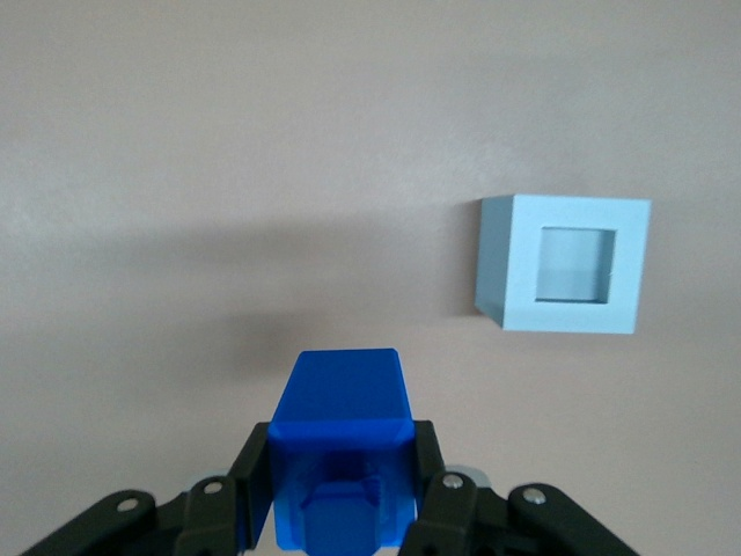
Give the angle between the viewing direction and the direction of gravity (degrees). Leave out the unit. 8
